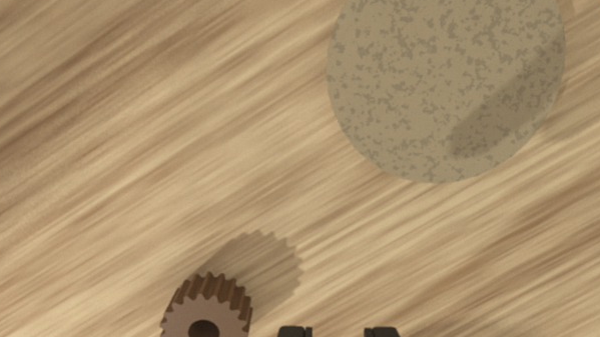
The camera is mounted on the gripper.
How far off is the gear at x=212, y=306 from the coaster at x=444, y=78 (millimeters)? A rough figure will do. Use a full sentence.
The distance separating the coaster at x=444, y=78 and the gear at x=212, y=306 is roughly 135 mm.
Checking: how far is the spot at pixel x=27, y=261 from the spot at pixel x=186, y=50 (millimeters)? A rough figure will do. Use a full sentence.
The spot at pixel x=27, y=261 and the spot at pixel x=186, y=50 sit about 122 mm from each other.
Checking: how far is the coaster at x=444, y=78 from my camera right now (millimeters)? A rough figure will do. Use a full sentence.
The distance from the camera to the coaster at x=444, y=78 is 165 mm.
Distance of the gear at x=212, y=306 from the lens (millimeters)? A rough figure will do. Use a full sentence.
The camera is separated from the gear at x=212, y=306 by 174 mm.
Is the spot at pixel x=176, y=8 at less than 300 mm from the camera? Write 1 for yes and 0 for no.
1
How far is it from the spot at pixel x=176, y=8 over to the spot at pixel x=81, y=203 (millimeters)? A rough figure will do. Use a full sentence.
From the spot at pixel x=176, y=8 to the spot at pixel x=81, y=203 it is 94 mm.
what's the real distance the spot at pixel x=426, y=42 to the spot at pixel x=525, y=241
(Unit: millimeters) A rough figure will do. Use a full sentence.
The distance from the spot at pixel x=426, y=42 to the spot at pixel x=525, y=241 is 103 mm.
